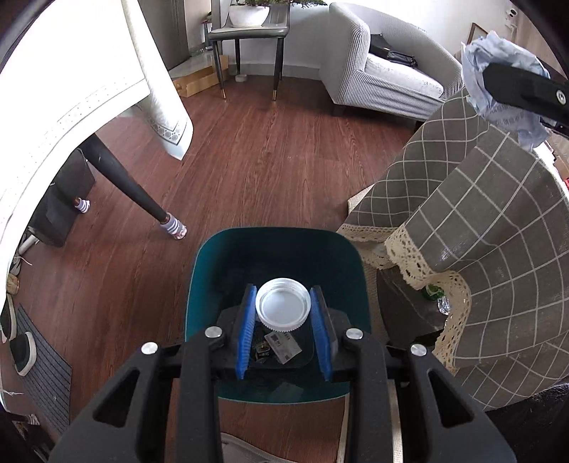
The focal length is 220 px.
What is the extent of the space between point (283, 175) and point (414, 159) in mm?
500

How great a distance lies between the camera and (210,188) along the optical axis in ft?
2.28

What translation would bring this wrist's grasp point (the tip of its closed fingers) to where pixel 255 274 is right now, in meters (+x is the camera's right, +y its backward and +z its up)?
(-0.053, -0.290, -0.040)

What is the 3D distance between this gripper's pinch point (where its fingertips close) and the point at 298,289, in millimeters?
10

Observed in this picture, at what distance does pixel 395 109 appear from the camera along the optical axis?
850 mm

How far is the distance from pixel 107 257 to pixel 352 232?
29.14 inches

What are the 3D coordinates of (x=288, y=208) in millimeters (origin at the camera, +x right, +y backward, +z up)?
(19, -668, 85)

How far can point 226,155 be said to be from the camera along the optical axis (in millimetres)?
784

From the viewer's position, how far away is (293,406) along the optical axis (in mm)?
392

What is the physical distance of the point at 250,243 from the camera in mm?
325

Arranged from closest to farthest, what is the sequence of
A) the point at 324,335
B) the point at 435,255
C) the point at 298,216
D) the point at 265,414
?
the point at 324,335 < the point at 435,255 < the point at 265,414 < the point at 298,216

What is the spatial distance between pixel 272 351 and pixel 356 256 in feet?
0.99

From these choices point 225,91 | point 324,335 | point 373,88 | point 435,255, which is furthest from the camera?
point 225,91

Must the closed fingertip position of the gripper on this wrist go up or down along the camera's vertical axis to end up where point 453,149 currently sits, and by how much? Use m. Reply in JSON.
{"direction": "up", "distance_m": 0.160}

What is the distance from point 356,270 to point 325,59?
1.11 meters

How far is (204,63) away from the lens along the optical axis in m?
1.54

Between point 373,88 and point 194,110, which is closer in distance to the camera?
point 373,88

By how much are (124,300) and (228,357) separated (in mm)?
617

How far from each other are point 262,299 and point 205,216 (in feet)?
1.87

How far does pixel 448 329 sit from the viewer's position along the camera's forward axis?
0.19 metres

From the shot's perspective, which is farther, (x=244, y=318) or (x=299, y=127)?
(x=299, y=127)

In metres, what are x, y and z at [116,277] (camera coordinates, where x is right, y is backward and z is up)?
(-0.503, -0.514, -0.127)

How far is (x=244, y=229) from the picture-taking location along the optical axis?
29.1 centimetres

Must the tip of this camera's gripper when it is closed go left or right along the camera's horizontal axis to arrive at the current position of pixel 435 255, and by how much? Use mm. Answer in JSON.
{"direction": "right", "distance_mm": 153}

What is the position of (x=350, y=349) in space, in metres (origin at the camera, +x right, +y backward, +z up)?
(0.025, -0.071, -0.042)

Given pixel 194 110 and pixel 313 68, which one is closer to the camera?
pixel 194 110

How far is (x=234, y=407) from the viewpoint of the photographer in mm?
381
